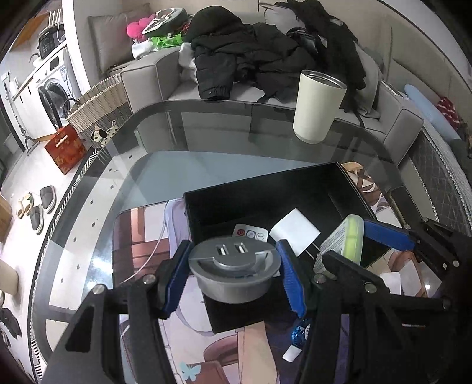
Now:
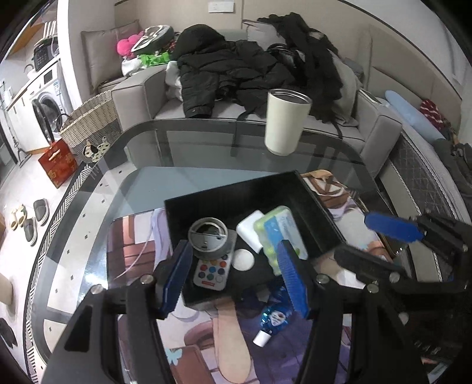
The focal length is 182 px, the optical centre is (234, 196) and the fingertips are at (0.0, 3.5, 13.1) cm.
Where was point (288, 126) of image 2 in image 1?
[321, 111]
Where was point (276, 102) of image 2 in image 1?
[309, 84]
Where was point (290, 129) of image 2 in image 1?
[323, 115]
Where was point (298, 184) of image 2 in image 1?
[340, 177]
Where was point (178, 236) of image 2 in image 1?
[198, 235]
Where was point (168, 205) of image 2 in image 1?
[188, 199]
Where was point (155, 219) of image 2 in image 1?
[169, 212]
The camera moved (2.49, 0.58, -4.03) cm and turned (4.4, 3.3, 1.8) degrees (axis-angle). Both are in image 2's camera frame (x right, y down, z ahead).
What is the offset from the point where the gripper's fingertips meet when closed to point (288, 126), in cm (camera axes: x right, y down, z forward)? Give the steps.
In image 1: (321, 111)
Lens distortion: too large to triangulate
Estimated depth ≈ 31.0 cm
Right of the camera ≈ 10.1 cm
Down from the camera ≈ -13.1 cm
Offset = (right, down, depth) − fingertips = (10.1, -13.1, 31.0) − (0.0, 3.5, 13.1) = (10.1, -16.6, 17.9) cm
Between the fingers? no
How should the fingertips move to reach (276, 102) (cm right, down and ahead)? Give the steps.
In image 1: (309, 84)
Lens distortion: too large to triangulate
Estimated depth ≈ 28.3 cm
Right of the camera ≈ 7.3 cm
Down from the camera ≈ -16.6 cm
Offset = (right, down, depth) − fingertips = (7.3, -16.6, 28.3) − (0.0, 3.5, 13.1) = (7.3, -20.1, 15.2) cm
Between the fingers? no
